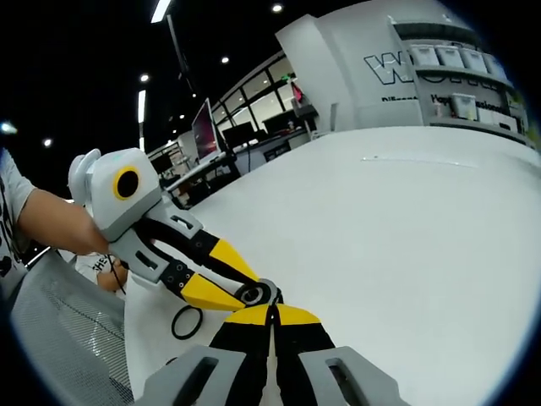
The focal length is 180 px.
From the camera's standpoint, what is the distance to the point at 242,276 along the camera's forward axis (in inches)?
5.65

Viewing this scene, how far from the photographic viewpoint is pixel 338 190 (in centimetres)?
29.2

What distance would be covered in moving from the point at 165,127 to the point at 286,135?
3316mm

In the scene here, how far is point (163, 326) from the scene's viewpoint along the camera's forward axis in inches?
5.85

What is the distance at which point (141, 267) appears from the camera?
4.43 inches

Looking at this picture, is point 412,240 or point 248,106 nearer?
point 412,240

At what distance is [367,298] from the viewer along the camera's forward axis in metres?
0.114

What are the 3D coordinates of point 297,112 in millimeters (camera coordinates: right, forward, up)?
(323, 2031, 1350)

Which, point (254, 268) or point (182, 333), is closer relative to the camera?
point (182, 333)

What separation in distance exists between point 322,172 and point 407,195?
225 millimetres

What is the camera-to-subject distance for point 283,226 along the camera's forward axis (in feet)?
0.836

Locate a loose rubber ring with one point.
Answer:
(187, 321)

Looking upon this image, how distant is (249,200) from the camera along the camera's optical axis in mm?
403

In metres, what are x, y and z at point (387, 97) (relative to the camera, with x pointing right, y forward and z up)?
(1.376, 1.453, 1.413)

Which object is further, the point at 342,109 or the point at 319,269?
the point at 342,109

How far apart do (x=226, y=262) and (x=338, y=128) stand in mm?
2229

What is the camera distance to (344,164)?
1.306ft

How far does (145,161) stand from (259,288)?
0.146 meters
